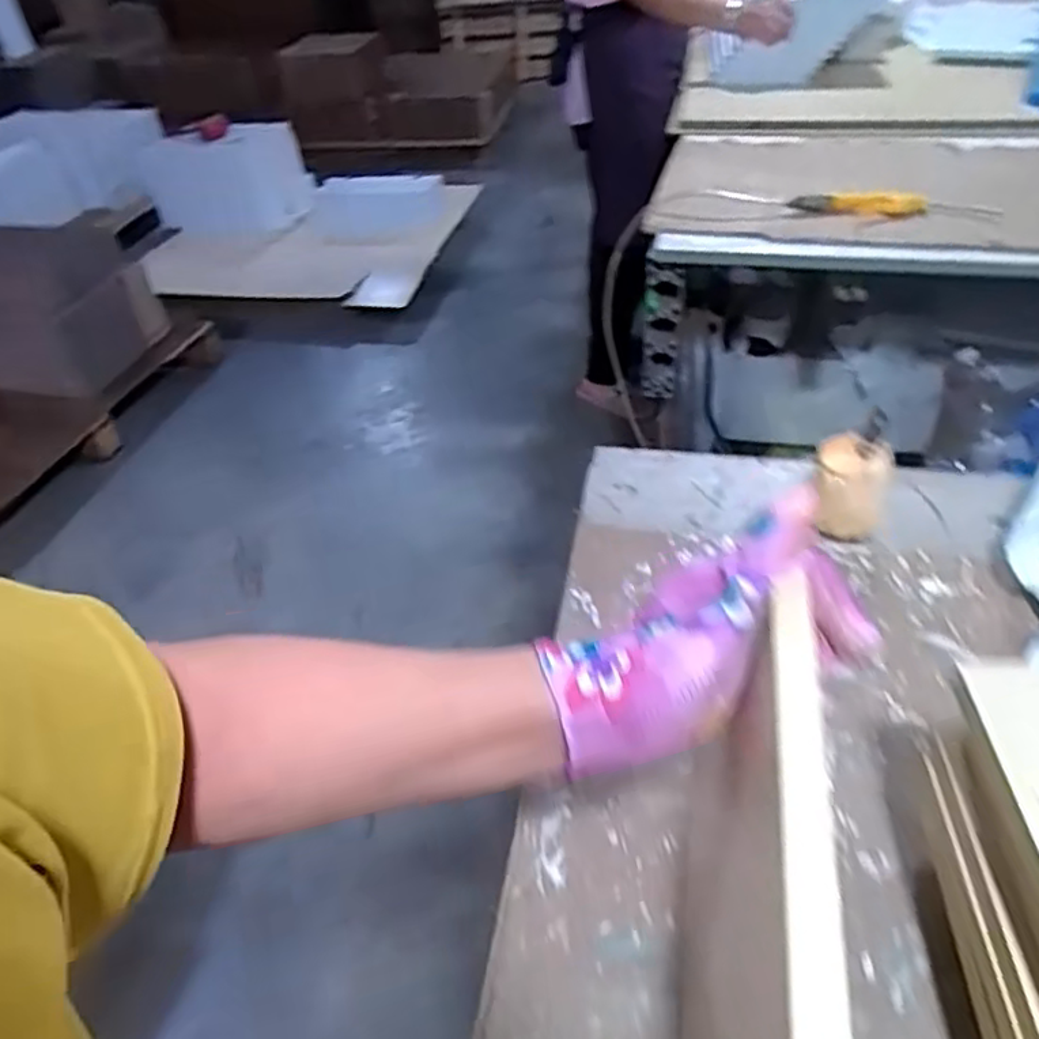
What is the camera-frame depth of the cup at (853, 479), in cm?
61.5
